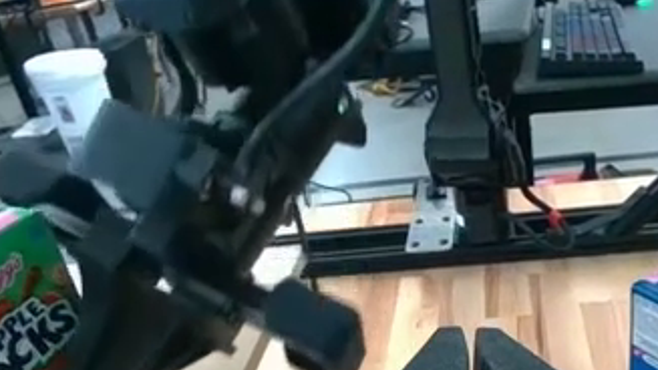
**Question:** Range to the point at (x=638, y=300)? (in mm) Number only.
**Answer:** 387

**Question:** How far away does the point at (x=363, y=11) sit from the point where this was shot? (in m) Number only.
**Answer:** 0.333

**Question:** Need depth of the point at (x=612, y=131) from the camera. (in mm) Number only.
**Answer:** 2808

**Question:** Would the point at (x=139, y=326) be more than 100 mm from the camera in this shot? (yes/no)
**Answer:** yes

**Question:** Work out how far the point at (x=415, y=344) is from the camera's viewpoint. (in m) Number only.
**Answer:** 0.573

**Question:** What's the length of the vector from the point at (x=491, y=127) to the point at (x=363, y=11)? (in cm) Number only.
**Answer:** 30.7

